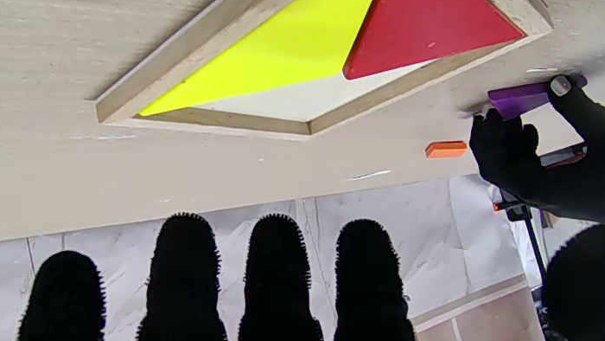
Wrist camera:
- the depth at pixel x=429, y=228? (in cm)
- 103.8cm
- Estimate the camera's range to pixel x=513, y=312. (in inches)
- 43.7in
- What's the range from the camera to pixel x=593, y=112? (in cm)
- 37.7cm
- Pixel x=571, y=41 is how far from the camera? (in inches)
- 12.3in
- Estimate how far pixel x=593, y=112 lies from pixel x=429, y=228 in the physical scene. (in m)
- 0.686m
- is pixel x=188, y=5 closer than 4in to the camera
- no
